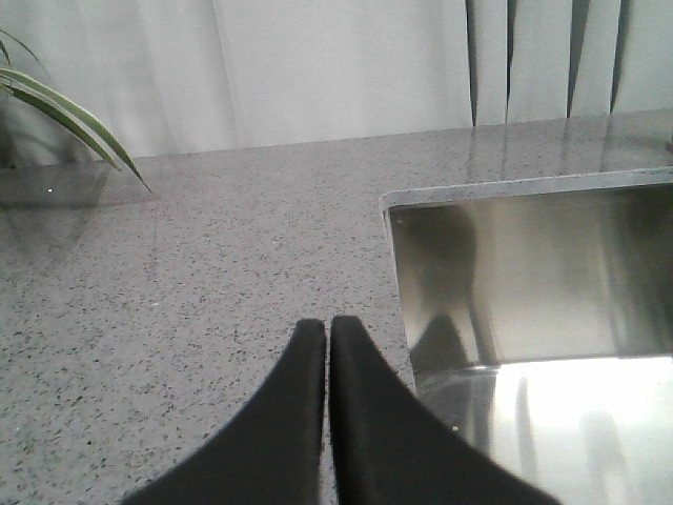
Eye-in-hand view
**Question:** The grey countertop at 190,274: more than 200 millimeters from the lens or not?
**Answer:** yes

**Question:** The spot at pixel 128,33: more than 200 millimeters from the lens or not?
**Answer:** yes

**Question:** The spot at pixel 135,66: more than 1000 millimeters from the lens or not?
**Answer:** no

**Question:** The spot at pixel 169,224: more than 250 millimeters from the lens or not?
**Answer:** yes

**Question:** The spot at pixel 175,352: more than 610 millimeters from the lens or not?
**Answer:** no

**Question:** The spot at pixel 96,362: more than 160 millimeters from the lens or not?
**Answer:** yes

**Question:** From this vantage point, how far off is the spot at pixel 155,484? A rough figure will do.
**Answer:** 60 millimeters

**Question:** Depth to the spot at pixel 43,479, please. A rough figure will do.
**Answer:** 219 millimeters

